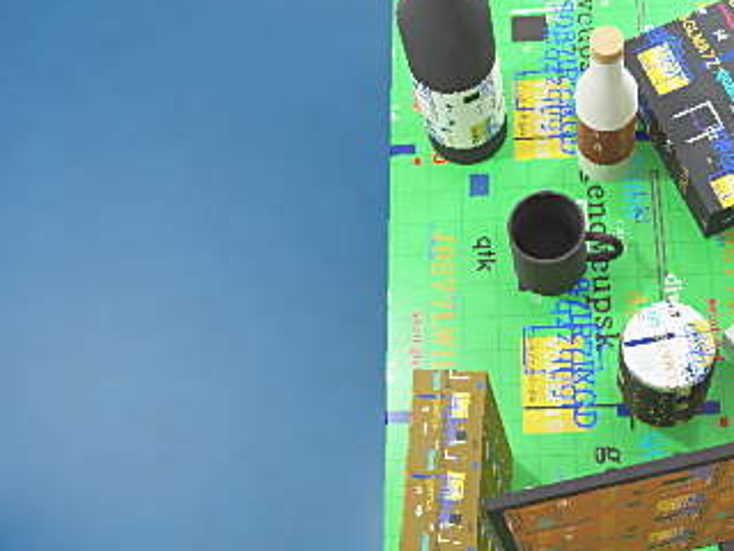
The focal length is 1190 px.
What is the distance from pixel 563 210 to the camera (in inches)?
46.15

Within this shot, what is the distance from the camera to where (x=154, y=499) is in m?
1.97

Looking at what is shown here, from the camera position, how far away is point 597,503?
2.379 feet

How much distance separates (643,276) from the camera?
119.5 centimetres

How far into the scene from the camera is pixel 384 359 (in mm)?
1988

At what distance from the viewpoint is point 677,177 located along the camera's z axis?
3.940 ft

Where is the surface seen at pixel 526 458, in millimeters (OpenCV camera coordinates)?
(155, 175, 1152)

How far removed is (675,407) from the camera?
3.496 feet

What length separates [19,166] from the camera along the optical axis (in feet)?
7.40

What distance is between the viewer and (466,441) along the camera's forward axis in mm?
872
